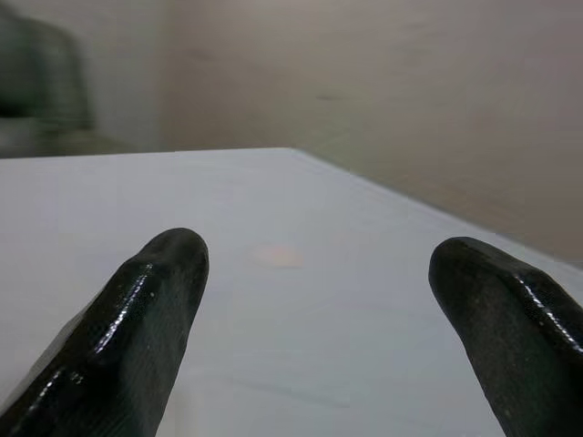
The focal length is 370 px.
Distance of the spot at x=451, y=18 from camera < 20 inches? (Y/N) N
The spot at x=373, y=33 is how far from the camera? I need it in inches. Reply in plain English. Maybe 35.4 inches.
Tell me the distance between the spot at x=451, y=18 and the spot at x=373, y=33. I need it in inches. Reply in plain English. Close to 7.0 inches.
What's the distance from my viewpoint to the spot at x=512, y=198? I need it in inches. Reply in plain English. It's 31.8 inches away.
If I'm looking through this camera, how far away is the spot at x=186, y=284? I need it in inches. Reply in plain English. Roughly 3.3 inches from the viewpoint.
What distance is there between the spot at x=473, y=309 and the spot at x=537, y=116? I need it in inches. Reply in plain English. Roughly 34.3 inches.
